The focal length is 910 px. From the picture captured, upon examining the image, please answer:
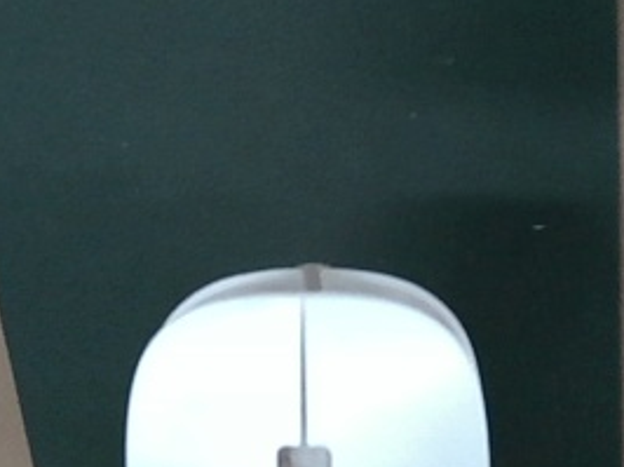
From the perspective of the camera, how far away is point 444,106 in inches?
8.47

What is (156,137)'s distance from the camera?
0.745 ft

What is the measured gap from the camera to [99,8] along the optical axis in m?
0.220

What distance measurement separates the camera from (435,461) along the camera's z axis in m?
0.134

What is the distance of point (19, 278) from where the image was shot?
9.62 inches

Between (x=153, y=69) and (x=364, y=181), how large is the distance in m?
0.058

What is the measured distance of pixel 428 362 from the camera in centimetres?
13.3

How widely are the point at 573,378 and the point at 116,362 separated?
121 mm

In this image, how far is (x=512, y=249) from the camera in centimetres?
22.3

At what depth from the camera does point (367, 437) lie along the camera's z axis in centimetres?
13.3

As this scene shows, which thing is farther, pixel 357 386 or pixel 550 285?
pixel 550 285

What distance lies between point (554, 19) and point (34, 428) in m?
0.176

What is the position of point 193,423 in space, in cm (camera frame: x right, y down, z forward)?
(-1.7, 2.8, 13.6)

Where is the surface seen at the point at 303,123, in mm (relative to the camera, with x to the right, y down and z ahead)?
(-2, -27, 221)

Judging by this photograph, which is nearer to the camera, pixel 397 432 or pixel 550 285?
pixel 397 432

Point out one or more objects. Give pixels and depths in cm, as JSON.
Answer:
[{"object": "mat", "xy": [317, 31], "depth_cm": 21.4}, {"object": "mouse", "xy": [308, 454], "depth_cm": 13.4}]

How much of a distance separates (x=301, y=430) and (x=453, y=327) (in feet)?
0.091

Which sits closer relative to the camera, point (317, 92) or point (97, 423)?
point (317, 92)
